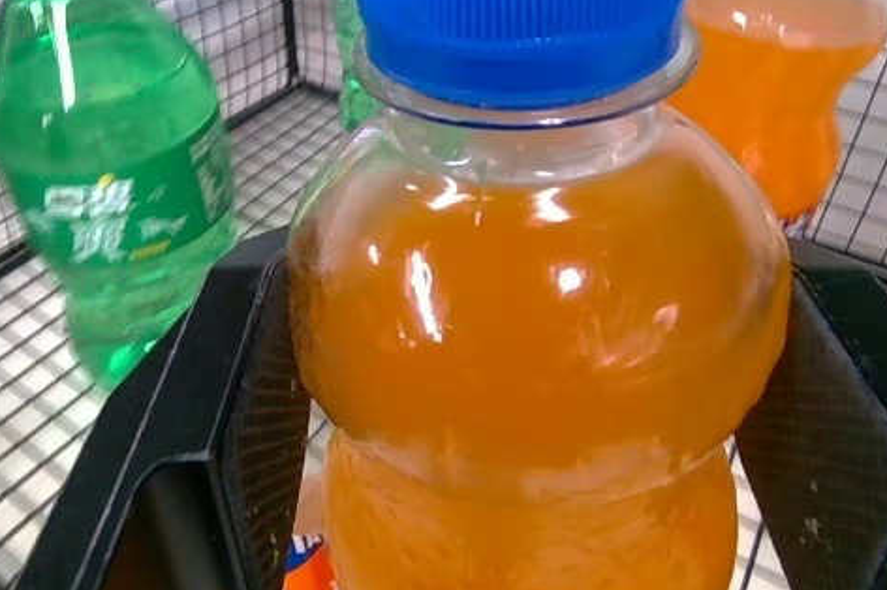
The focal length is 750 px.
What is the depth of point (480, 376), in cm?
6.7
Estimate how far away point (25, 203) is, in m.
0.190
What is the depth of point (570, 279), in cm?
6.6
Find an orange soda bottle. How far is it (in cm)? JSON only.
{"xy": [540, 314], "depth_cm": 6.6}
